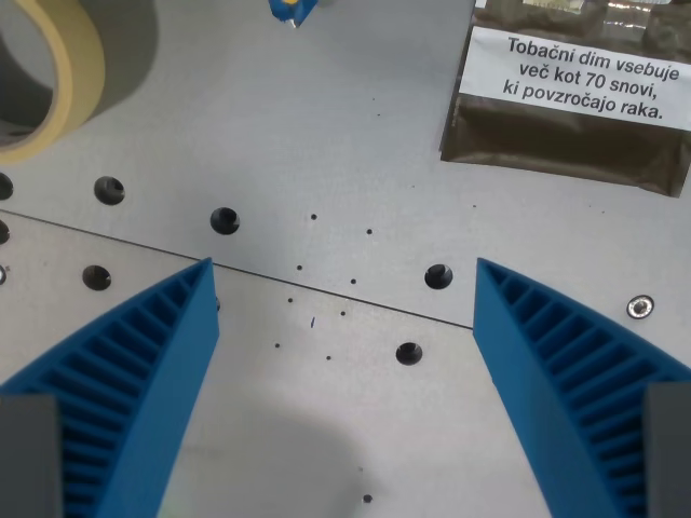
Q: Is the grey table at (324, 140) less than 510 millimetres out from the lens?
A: yes
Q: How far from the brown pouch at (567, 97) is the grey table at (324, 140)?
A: They're about 139 millimetres apart.
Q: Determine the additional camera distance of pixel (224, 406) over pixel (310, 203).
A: by 64 millimetres
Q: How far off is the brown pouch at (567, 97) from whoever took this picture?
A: The depth is 369 millimetres.
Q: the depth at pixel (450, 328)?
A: That's 438 millimetres.
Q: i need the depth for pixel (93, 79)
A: It's about 351 millimetres away.
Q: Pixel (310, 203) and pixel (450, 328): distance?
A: 128 millimetres or so.
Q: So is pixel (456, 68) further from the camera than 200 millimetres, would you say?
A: yes
